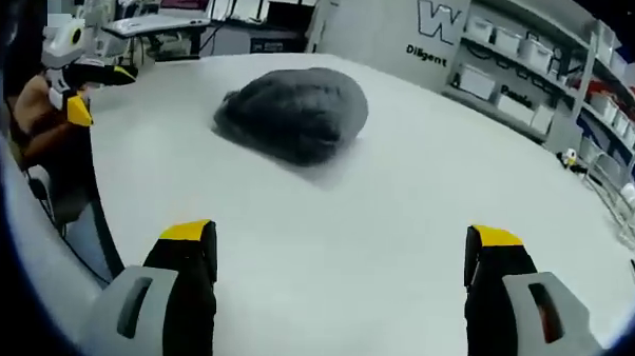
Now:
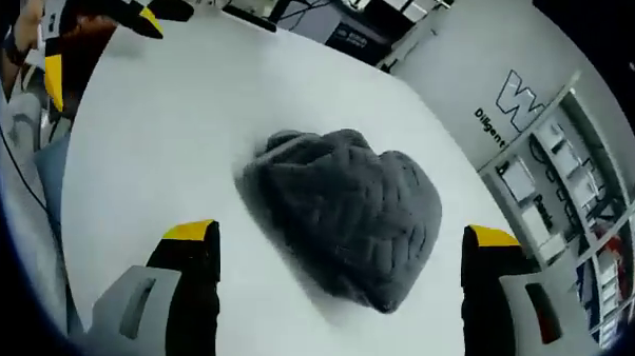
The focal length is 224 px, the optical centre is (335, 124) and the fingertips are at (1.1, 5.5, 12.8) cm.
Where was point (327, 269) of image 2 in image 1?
[290, 141]
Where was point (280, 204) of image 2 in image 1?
[242, 116]
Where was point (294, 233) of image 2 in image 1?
[258, 128]
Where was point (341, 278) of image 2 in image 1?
[301, 138]
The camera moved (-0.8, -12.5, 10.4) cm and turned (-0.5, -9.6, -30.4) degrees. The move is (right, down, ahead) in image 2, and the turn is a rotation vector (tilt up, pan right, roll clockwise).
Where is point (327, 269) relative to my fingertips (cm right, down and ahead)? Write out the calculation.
Match in image 1: (290, 141)
Lens distortion: too large to triangulate
Depth by eye ≈ 15.6 cm
Right of the camera ≈ -0.7 cm
Down from the camera ≈ 11.9 cm
Offset = (right, down, depth) − fingertips = (-0.7, 11.9, 15.6) − (1.1, 5.5, 12.8) = (-1.8, 6.4, 2.8) cm
Between the fingers? no
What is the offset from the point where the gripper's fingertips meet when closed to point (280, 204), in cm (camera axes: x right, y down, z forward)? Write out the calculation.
Match in image 1: (242, 116)
Lens distortion: too large to triangulate
Depth by eye ≈ 17.4 cm
Right of the camera ≈ -4.6 cm
Down from the camera ≈ 6.7 cm
Offset = (right, down, depth) − fingertips = (-4.6, 6.7, 17.4) − (1.1, 5.5, 12.8) = (-5.7, 1.2, 4.6) cm
Between the fingers? no
